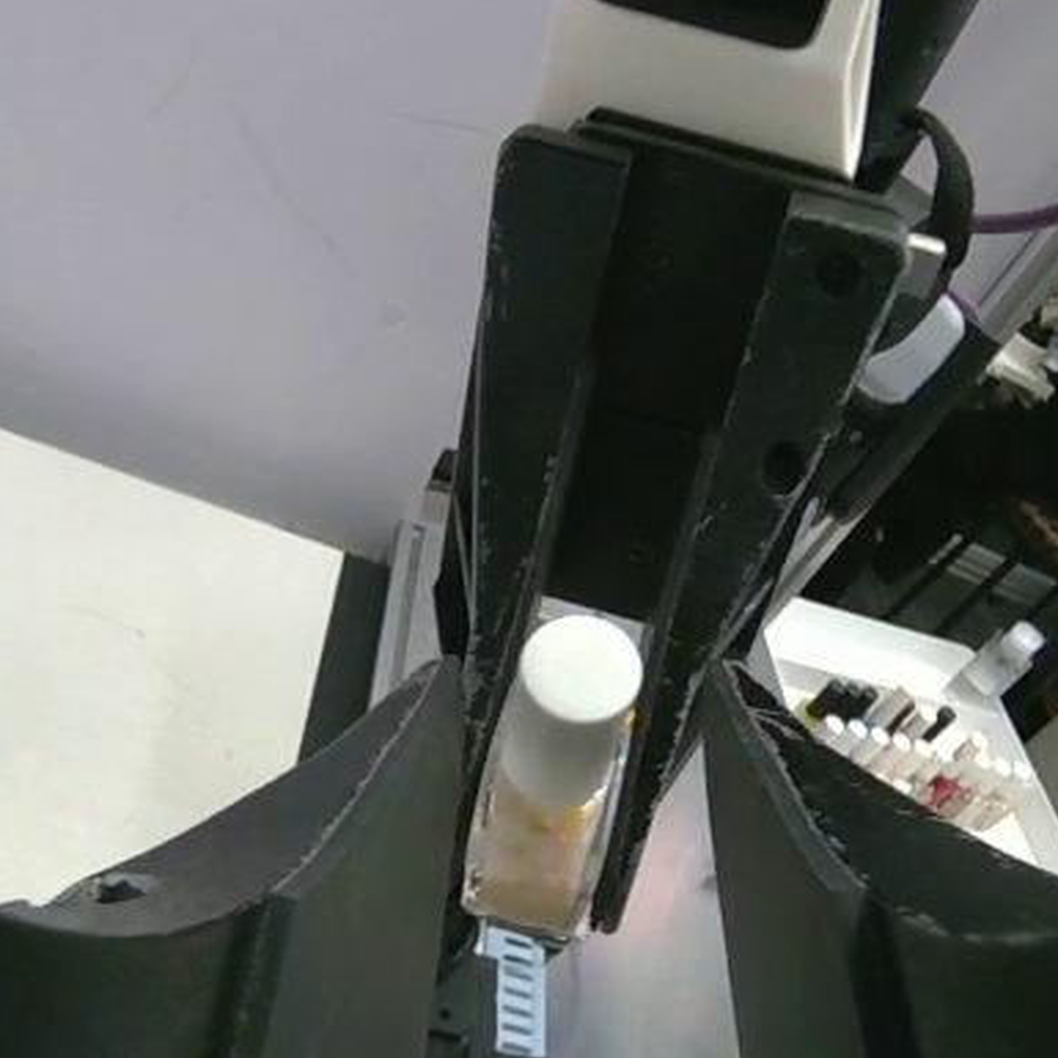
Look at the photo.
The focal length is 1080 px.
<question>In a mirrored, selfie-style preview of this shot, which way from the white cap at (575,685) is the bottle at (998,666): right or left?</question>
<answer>left</answer>
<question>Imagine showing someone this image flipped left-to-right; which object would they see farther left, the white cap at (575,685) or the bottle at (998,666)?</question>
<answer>the bottle</answer>
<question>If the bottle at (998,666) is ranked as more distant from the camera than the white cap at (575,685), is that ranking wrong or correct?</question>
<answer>correct</answer>
